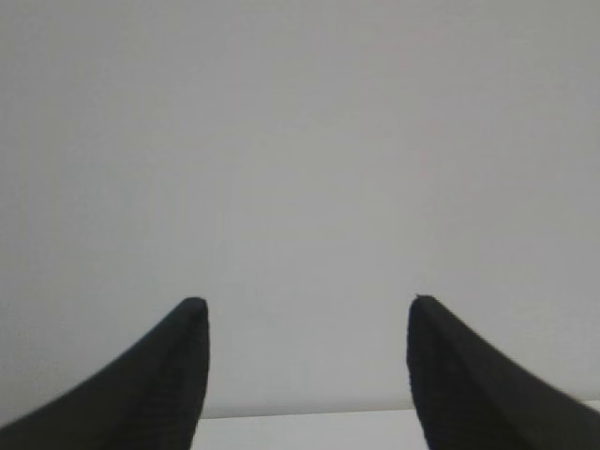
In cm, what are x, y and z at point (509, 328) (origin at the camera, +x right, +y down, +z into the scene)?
(30.7, 17.4, 68.1)

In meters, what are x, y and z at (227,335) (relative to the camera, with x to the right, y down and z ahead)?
(-0.105, 0.182, 0.673)

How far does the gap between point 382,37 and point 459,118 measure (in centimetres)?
13.4

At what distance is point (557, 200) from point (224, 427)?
0.583 m

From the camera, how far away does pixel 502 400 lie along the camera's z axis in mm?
73

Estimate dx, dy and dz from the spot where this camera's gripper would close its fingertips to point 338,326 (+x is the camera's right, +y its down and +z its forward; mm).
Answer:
(54, 137, 549)

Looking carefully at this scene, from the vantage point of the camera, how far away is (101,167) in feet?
1.874

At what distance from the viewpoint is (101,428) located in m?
0.065

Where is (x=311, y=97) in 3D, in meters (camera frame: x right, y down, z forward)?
(0.014, -0.132, 0.542)

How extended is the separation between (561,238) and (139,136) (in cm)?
55.8

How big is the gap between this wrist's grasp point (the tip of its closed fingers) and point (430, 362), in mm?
32

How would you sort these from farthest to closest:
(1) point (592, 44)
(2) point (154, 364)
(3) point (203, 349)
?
(1) point (592, 44) > (3) point (203, 349) > (2) point (154, 364)

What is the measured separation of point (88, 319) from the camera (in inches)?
25.78

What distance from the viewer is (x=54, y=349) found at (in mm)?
671

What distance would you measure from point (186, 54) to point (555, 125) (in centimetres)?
44.0

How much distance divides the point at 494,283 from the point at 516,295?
0.131ft

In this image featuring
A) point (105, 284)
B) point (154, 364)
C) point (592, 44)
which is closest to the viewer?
point (154, 364)

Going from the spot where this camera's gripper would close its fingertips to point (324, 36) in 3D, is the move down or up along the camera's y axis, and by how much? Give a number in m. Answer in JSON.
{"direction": "up", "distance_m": 0.226}

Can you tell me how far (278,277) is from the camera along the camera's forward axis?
25.07 inches

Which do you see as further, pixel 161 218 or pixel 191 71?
pixel 161 218

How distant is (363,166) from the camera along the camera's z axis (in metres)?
0.573

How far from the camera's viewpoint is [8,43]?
1.720 ft

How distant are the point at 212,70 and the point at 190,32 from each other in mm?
46

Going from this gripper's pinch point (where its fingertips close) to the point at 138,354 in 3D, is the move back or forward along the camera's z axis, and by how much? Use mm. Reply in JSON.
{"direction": "back", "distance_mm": 32}

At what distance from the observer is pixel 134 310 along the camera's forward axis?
654mm

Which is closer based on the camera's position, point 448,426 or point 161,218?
point 448,426
